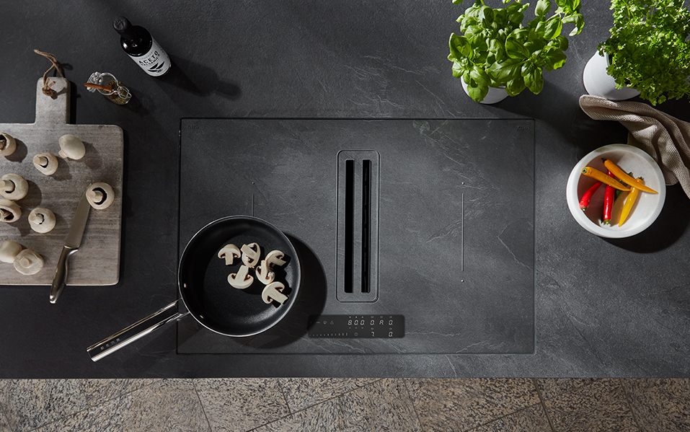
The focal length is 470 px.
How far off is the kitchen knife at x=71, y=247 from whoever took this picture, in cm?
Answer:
Estimated at 102.4 cm.
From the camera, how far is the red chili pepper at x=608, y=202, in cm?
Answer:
Somewhere near 103.1 cm.
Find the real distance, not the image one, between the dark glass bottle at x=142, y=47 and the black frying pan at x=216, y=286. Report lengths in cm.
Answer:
Estimated: 52.4 cm.
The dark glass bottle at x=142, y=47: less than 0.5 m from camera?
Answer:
Nope
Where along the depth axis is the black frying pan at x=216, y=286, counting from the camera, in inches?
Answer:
Roughly 41.1 in from the viewpoint.
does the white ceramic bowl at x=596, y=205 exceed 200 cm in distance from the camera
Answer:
Nope
